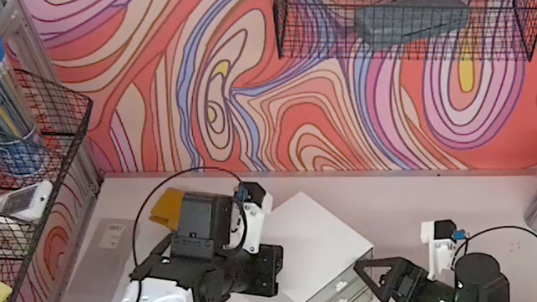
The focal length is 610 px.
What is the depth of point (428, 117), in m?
1.174
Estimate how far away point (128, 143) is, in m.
1.202
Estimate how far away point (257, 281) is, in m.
0.799
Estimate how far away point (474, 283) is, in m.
0.750
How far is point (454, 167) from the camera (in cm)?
125.8
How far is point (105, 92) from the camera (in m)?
1.111
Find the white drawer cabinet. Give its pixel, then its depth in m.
(317, 289), 0.886 m
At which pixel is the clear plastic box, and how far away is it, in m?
(110, 247), 1.083 m
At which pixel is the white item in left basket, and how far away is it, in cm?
(34, 200), 74.1 cm
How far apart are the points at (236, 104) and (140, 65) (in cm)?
17.7
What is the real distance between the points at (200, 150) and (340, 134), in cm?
28.1
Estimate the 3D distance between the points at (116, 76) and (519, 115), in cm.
74.4
